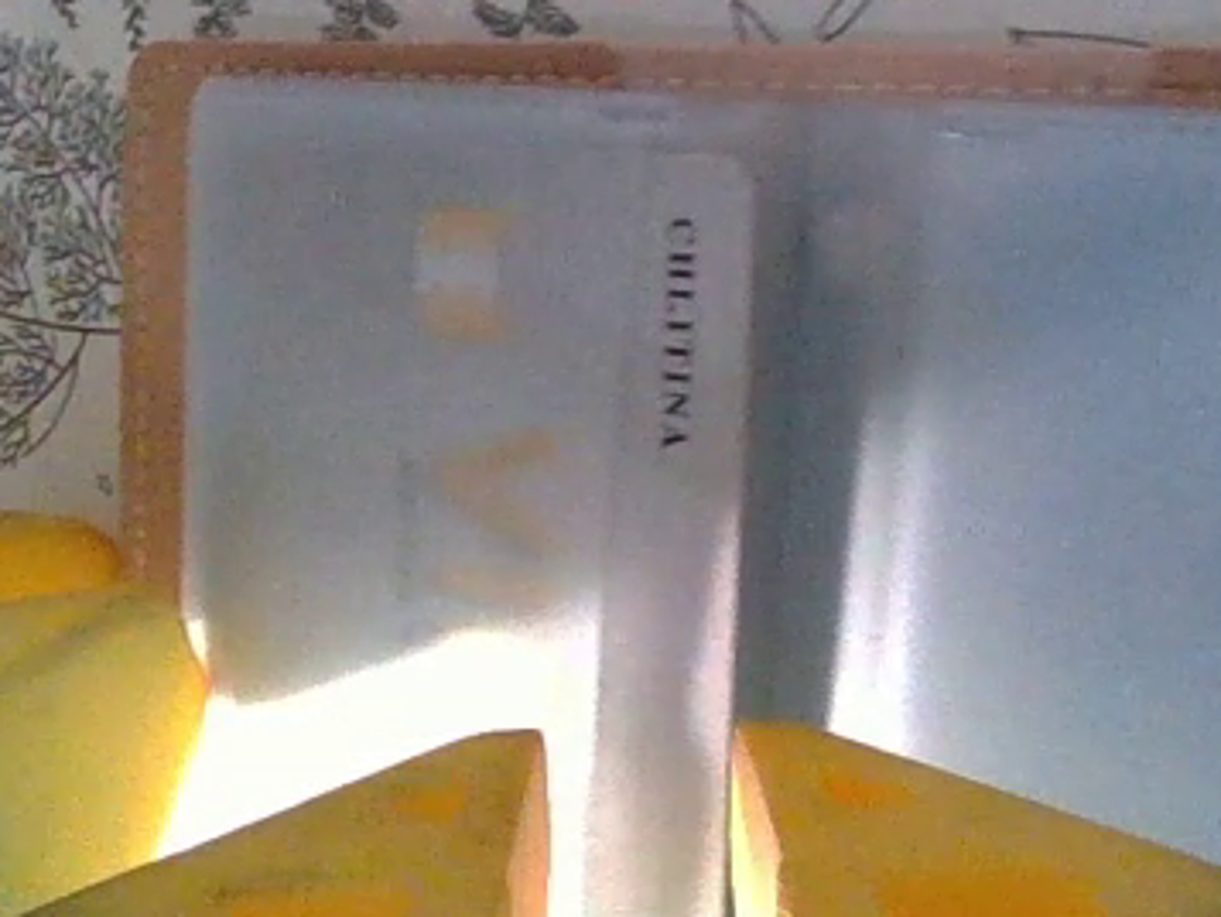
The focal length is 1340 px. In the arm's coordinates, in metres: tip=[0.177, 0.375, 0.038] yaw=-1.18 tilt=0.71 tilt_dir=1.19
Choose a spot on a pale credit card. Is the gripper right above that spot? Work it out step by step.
Pale credit card: at (661, 501)
Where the gripper would land: (730, 747)
Offset right in the image ≈ -0.005 m
Offset up in the image ≈ 0.019 m
Image right, in the arm's axes = (cos(yaw), sin(yaw)) = (cos(-1.18), sin(-1.18)) = (0.381, -0.925)
Image up, in the arm's axes = (-sin(yaw), cos(yaw)) = (0.925, 0.381)
Move = offset right × image right + offset up × image up = -0.005 × (0.381, -0.925) + 0.019 × (0.925, 0.381) = (0.016, 0.012) m
Target = tip + move = (0.177, 0.375) + (0.016, 0.012) = (0.193, 0.387) m
Length of the move = √(0.016² + 0.012²) = 0.02000 m
Lined up (within 0.02 m)? 0.02000 ≥ 0.02, so no
